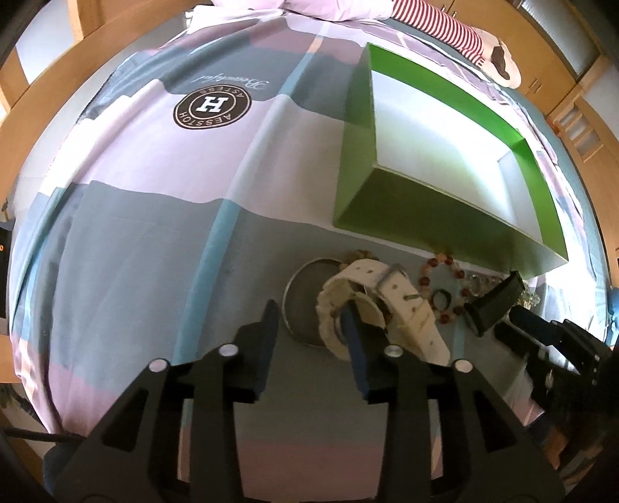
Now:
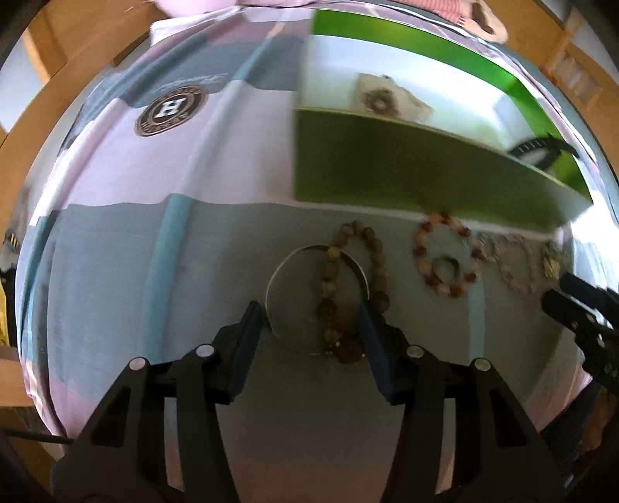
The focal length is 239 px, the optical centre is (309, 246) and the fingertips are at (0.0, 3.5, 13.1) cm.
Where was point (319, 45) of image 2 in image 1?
[372, 81]
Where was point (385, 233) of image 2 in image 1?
[401, 265]
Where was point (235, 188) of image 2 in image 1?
[281, 204]
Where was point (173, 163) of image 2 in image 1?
[219, 166]
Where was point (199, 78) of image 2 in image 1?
[242, 79]
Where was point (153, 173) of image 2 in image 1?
[196, 171]
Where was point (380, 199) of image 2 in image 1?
[404, 238]
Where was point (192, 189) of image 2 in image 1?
[242, 197]
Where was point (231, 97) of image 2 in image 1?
[279, 112]
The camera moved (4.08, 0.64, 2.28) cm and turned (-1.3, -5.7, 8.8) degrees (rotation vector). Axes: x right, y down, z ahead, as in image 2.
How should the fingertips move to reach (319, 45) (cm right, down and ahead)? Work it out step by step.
In image 1: (372, 81)
Lens distortion: too large to triangulate
Depth: about 19.0 cm
Right of the camera: about 1.1 cm
Down from the camera: about -21.9 cm
From the fingertips = (right, down, depth) - fingertips = (1.1, -21.9, 19.0) - (0.0, 3.5, 13.1) = (1.1, -25.4, 5.9) cm
Would closing now pinch that exact spot? no
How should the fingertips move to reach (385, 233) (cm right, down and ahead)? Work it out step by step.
In image 1: (401, 265)
Lens distortion: small
Without the rotation = (401, 265) rotated by (1.3, 5.7, -8.8) degrees = (431, 244)
Parallax in x = 431 - 385 = 46 px
Pixels from centre = 431 - 309 = 122 px
Depth = (focal length * move right - pixels from centre * move ahead) / parallax = (239 * 4.08 - 122 * 2.28) / 46 = (975.12 - 278.16) / 46 = 696.96 / 46 = 15.2 cm
Right of the camera: about 5.0 cm
Down from the camera: about -0.9 cm
From the fingertips = (right, down, depth) - fingertips = (5.0, -0.9, 15.2) - (0.0, 3.5, 13.1) = (5.0, -4.4, 2.1) cm
Would closing now pinch that exact spot? no
